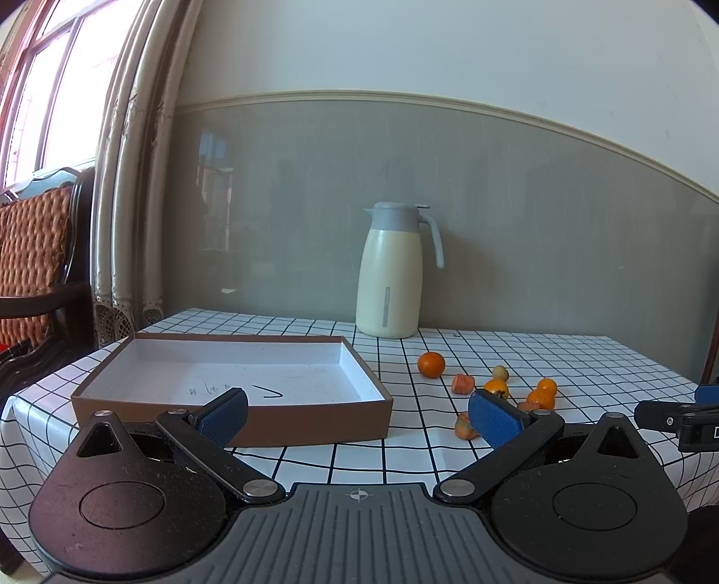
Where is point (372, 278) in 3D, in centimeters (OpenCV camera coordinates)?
(2.6, -6.4, 67.8)

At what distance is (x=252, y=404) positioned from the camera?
37.7cm

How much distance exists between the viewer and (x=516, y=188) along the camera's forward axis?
0.74m

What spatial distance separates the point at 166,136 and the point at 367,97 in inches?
20.66

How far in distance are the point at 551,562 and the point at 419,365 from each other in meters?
0.47

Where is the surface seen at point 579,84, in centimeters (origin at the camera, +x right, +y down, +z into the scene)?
(66.4, -68.4, 67.6)

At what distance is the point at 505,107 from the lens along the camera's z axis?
713mm

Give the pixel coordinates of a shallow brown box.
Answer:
(234, 382)

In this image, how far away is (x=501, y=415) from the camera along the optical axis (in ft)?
0.35

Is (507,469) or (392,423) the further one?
(392,423)

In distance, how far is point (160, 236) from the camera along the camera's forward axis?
29.26 inches

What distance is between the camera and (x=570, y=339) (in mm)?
753

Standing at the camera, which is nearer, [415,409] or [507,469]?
[507,469]

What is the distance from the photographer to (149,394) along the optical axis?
0.35 metres

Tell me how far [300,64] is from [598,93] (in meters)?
0.90

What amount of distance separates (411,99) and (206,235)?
0.63 meters

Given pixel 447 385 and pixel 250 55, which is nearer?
pixel 447 385

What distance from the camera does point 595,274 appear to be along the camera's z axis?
771 mm
